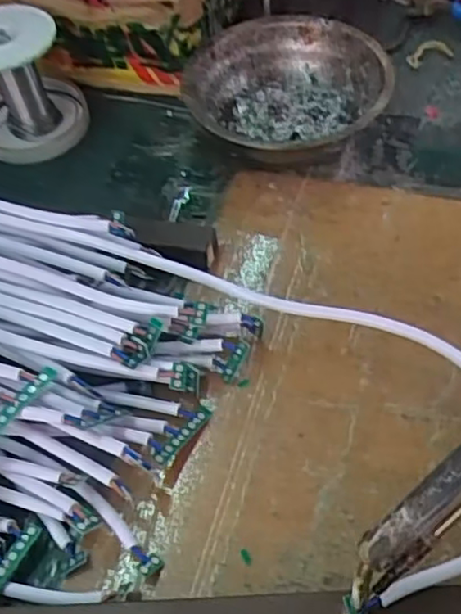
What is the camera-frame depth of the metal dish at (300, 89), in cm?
42.4
